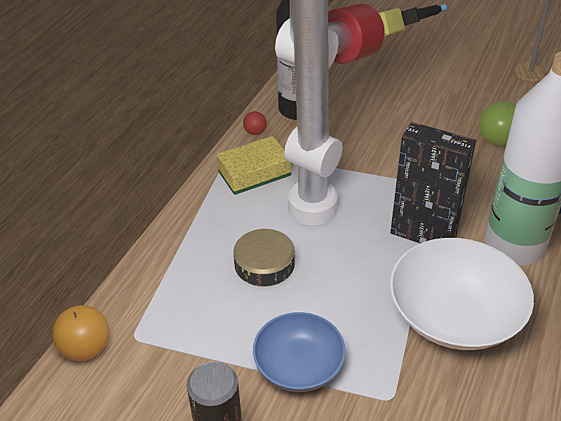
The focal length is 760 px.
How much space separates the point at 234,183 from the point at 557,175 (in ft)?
1.532

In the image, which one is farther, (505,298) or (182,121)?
(182,121)

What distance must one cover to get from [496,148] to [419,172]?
0.299m

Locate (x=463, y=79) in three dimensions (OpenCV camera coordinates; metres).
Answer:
(0.337, -0.241, 1.393)

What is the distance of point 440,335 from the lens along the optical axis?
3.185ft

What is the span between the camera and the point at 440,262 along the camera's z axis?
1.032 metres

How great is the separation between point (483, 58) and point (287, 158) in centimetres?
57.2

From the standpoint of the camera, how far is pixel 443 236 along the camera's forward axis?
106.4 centimetres

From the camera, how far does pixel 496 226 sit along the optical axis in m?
1.046

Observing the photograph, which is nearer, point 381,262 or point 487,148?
point 381,262

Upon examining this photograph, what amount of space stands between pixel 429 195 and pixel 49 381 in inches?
21.58

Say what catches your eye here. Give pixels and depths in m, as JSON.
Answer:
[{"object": "ball", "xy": [254, 123], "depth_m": 1.257}, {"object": "can", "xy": [264, 257], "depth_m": 1.033}, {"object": "box", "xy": [430, 183], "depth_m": 1.012}, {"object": "bowl", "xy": [299, 351], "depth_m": 0.958}]

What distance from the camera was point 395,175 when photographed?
1.205m

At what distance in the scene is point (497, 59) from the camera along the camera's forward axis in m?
1.437

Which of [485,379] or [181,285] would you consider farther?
[181,285]

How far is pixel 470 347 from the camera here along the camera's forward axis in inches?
35.56

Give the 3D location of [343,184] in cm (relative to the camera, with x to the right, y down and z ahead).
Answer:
(9.9, -4.0, 118.8)

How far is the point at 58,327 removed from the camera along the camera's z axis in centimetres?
92.8
